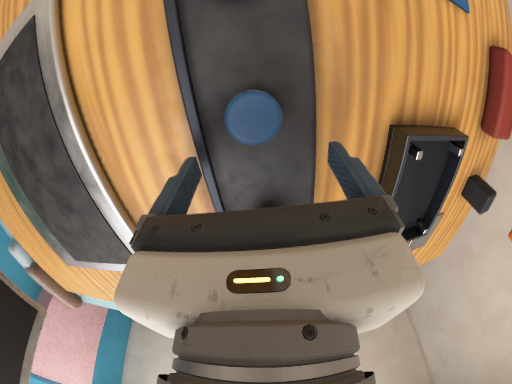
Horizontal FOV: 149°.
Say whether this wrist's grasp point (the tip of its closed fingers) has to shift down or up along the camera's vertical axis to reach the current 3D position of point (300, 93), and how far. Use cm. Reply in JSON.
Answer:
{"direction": "up", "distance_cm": 5.6}

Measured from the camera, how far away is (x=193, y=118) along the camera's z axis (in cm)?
15.1

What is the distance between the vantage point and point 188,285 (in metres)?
0.054

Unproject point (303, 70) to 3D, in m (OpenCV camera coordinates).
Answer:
(0.040, -0.101, 0.139)

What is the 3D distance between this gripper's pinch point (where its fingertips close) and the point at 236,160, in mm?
35

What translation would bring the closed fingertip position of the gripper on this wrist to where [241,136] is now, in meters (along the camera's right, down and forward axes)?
(-0.017, -0.014, -0.015)

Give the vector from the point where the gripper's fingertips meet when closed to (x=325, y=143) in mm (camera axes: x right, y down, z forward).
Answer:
(75, -28, 51)

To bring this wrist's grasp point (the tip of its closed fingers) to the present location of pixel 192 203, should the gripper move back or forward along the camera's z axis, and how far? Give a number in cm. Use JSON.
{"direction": "forward", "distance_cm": 9.1}

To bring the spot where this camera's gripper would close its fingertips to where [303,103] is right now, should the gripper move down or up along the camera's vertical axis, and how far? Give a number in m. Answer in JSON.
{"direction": "up", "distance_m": 0.049}

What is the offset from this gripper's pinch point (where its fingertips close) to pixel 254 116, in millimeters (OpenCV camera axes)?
(-7, -27, -24)

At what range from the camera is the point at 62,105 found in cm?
13.3

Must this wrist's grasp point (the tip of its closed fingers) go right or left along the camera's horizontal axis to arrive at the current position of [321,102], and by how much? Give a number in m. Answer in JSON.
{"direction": "right", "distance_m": 0.063}

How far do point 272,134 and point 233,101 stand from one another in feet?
0.128

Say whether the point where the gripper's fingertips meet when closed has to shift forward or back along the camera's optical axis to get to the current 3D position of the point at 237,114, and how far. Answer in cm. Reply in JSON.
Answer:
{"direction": "back", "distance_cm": 2.6}

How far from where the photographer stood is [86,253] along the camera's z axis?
28.7 cm

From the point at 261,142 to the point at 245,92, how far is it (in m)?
0.041

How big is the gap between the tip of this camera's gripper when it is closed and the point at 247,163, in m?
0.031

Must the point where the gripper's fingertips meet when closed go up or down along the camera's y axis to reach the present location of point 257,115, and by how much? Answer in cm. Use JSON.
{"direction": "up", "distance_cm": 2.8}

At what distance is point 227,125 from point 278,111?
39 millimetres

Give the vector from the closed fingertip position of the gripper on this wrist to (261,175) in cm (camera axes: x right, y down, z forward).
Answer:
(0.0, 1.2, 3.7)
